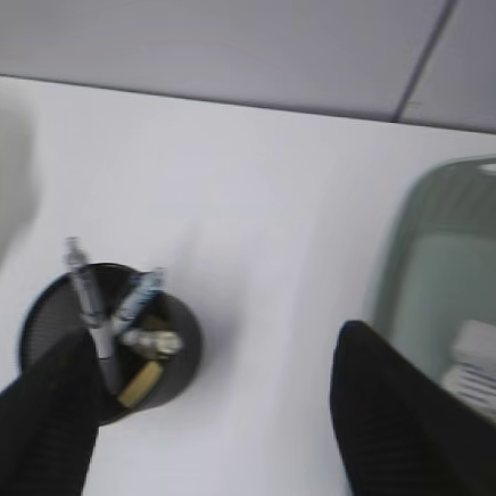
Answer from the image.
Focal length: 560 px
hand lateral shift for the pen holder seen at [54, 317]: 3 inches left
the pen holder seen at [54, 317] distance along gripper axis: 7 inches
